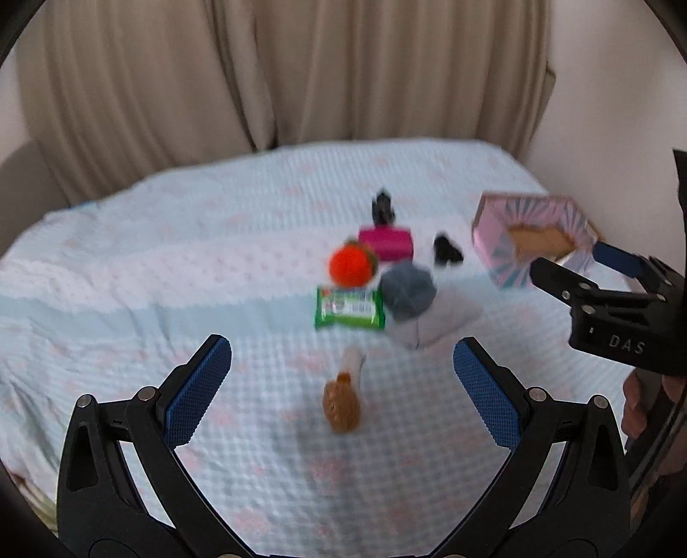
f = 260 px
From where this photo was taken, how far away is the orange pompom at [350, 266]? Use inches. Approx. 17.7in
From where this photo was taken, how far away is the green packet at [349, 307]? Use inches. Approx. 16.7in
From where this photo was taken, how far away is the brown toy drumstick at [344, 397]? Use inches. Approx. 11.9in
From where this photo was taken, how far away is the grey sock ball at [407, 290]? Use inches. Approx. 15.9in
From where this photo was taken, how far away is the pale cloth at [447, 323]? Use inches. Approx. 17.6in
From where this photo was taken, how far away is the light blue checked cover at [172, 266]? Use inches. Approx. 20.6in
